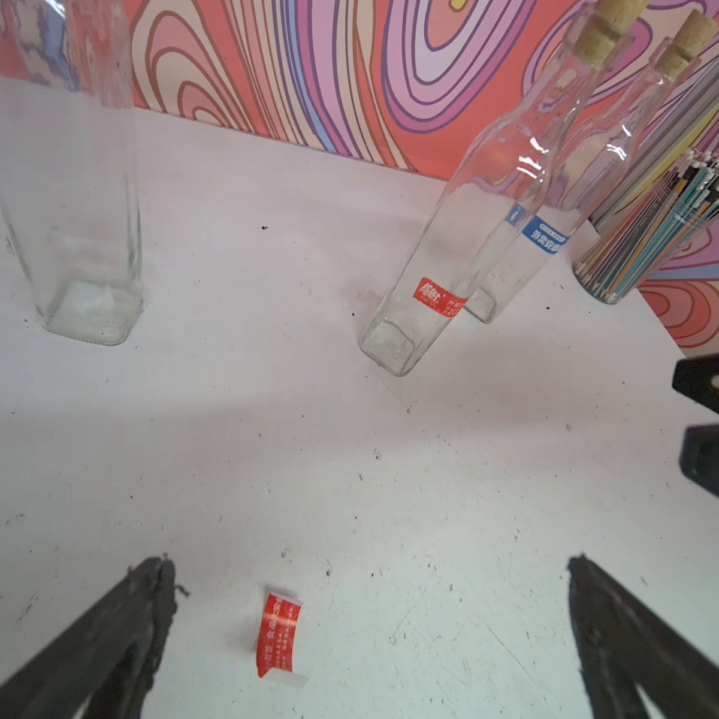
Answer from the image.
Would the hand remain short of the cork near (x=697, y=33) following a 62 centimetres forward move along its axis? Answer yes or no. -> no
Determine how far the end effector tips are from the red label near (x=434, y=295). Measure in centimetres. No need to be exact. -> About 22 centimetres from the red label near (x=434, y=295).
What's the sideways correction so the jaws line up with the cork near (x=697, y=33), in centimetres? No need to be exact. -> Just about 23 centimetres right.
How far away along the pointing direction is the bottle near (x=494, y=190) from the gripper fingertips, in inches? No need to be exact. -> Close to 8 inches.
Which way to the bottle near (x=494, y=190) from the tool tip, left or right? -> Should be right.
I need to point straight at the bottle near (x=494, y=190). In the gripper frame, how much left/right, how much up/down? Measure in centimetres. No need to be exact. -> Move the gripper 8 centimetres right and 6 centimetres up.
